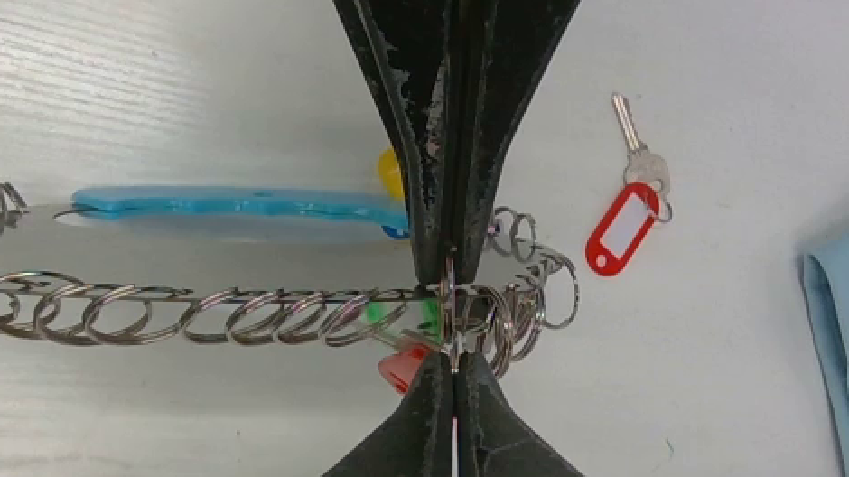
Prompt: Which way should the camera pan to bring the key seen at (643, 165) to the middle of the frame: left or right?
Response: Right.

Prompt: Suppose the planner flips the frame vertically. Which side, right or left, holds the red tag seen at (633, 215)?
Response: Right.

